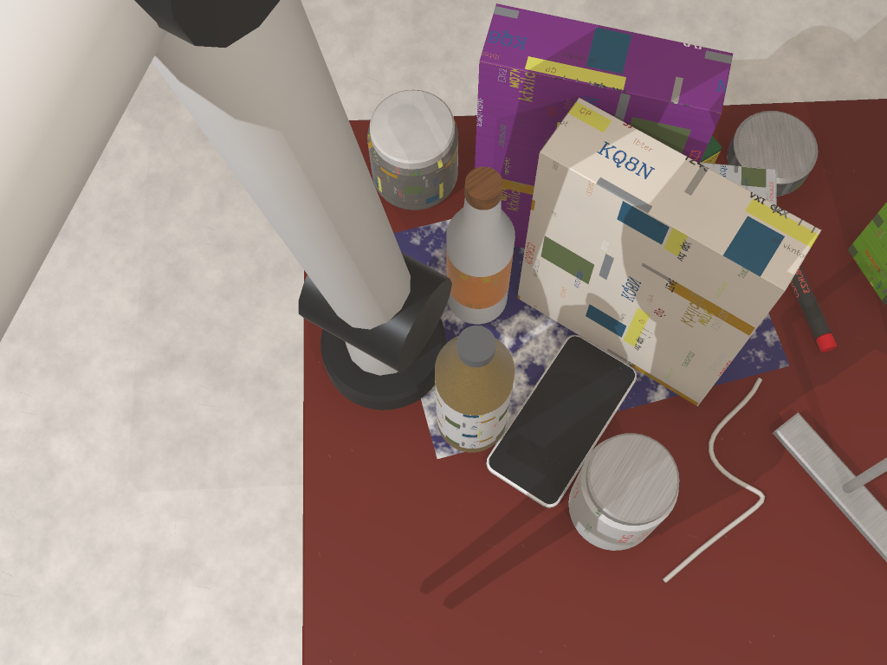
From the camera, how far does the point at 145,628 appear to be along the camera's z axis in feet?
5.470

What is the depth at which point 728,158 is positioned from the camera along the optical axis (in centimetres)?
109.6

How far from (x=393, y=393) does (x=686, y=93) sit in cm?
38.0

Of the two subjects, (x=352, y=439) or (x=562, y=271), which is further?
(x=352, y=439)

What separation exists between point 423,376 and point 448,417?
0.081 meters

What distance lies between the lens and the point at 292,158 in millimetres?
524

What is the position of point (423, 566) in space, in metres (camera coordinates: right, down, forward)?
(-0.018, 0.212, 0.958)

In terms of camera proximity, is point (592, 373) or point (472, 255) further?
point (592, 373)

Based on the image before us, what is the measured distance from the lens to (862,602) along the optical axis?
0.944 metres

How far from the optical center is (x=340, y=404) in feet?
3.322

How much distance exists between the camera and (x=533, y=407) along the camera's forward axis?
1.002 metres

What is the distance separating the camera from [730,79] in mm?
2020

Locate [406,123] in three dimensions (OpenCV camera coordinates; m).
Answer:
(-0.035, -0.200, 1.011)

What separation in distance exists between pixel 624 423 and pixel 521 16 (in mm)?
399

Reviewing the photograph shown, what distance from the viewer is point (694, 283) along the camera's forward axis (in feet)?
2.667

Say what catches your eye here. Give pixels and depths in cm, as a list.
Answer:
- phone [561,421]: 99.7 cm
- jar [624,491]: 85.6 cm

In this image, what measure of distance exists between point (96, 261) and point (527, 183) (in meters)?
1.176

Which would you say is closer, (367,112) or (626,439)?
(626,439)
